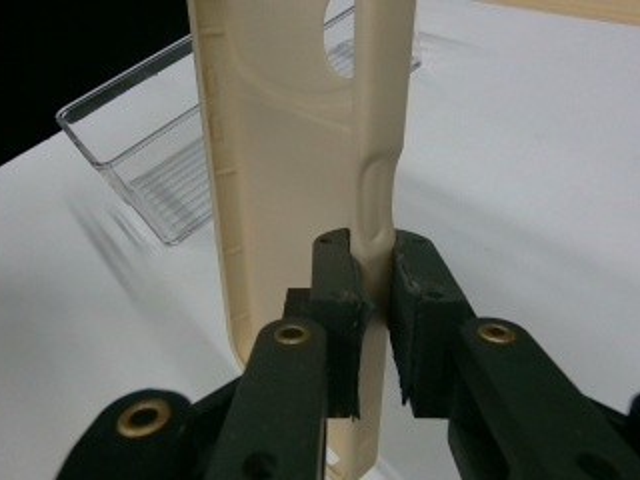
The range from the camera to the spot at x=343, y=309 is 74 mm.
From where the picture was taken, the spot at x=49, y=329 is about 270 mm away.
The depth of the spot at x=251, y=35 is 112 mm.
